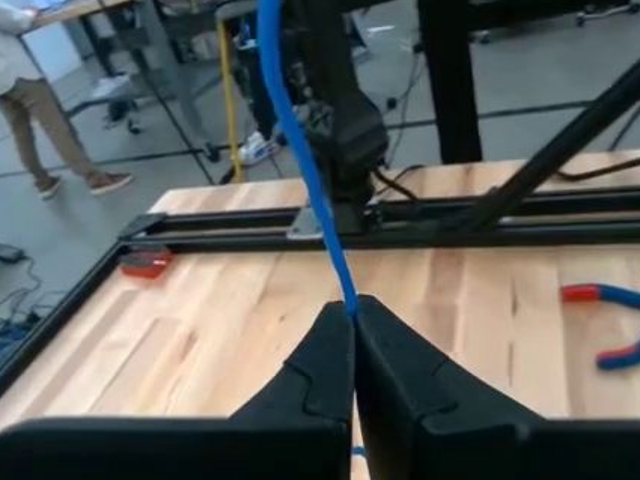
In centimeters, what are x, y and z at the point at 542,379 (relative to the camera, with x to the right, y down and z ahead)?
(17.6, 11.1, 38.9)

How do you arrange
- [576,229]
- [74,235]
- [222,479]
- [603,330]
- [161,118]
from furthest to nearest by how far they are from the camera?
1. [161,118]
2. [74,235]
3. [576,229]
4. [603,330]
5. [222,479]

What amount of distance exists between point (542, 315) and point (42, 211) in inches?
126.60

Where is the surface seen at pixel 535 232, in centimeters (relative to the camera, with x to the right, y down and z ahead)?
(22.0, -0.8, 50.5)

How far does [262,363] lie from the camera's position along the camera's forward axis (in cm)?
48.2

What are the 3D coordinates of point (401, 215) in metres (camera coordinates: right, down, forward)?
(0.096, -0.029, 0.586)

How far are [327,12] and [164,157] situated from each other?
116.51 inches

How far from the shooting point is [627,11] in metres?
2.98

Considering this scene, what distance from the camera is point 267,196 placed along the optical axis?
2.445ft

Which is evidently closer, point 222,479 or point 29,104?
point 222,479

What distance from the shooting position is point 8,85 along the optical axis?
2650 mm

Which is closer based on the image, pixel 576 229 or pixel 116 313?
pixel 576 229

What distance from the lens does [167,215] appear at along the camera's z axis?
753 mm

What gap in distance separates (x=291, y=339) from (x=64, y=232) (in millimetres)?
2592

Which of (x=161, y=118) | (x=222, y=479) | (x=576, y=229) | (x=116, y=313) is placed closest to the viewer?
(x=222, y=479)

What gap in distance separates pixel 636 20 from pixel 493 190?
3.08m

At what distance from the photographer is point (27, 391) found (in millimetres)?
535

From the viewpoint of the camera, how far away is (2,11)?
2.52 meters

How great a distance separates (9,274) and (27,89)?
109.4cm

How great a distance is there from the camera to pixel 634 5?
301.4 centimetres

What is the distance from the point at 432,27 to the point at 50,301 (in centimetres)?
200.6

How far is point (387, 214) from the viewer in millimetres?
590

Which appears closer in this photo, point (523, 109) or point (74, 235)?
point (523, 109)
